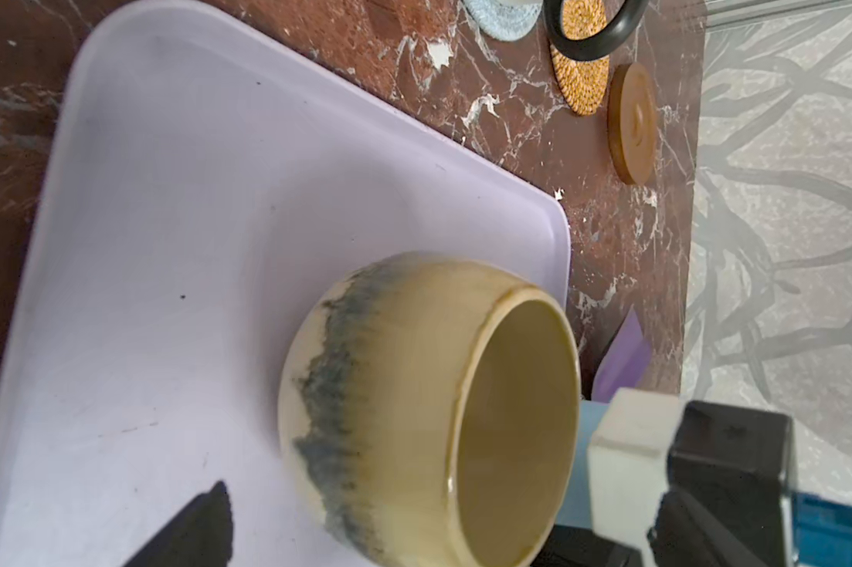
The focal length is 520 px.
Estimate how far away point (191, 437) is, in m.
0.171
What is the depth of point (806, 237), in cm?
69.6
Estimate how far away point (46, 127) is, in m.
0.142
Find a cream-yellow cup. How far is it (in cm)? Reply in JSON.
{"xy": [430, 366], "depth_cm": 14.6}
